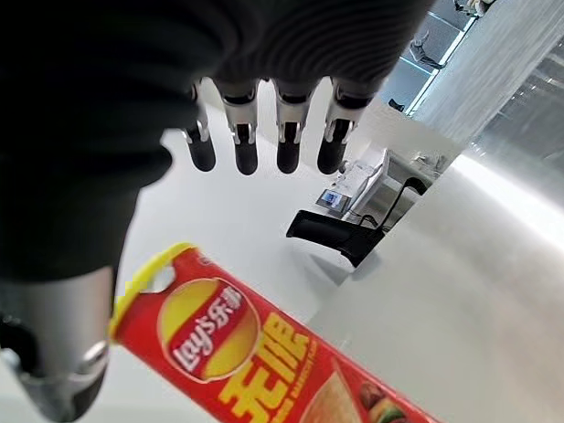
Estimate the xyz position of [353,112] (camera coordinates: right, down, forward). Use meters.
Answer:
(0.033, -0.047, 0.141)

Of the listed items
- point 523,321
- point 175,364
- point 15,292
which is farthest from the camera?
point 523,321

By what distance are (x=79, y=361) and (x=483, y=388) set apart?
26.7cm

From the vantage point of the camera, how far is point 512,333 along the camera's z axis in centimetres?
23.3

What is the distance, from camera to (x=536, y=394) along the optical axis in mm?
193

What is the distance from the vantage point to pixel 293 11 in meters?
0.06

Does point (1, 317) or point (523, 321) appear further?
point (523, 321)

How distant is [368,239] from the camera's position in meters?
0.86

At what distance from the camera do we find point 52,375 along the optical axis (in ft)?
0.20

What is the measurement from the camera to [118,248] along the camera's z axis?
62 millimetres

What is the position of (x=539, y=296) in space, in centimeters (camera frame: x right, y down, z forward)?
(20.7, 6.9, 24.2)

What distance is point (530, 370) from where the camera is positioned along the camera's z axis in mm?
207

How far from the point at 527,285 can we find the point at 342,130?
0.746 ft

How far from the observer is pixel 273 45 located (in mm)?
72

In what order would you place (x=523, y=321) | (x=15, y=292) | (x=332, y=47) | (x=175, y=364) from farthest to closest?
(x=523, y=321), (x=175, y=364), (x=332, y=47), (x=15, y=292)

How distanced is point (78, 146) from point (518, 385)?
0.28m

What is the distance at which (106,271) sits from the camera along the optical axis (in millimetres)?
61

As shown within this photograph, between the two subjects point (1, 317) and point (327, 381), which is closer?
point (1, 317)

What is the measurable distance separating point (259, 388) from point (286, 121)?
13.4 cm

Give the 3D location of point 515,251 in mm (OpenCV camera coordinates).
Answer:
(219, 38, 285)

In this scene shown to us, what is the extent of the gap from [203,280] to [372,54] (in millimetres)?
117

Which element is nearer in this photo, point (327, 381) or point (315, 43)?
point (315, 43)
